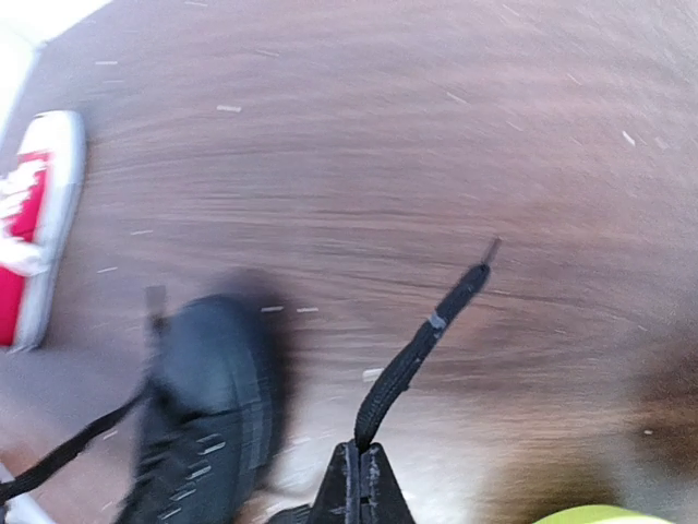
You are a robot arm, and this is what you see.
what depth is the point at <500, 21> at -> About 8.1 in
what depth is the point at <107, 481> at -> About 8.7 in
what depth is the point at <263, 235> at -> About 8.6 in
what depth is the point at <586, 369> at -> About 6.1 in
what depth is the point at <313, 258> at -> About 8.2 in
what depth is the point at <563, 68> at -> About 7.4 in
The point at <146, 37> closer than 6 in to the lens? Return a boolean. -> False
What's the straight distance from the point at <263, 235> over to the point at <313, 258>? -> About 1.5 in
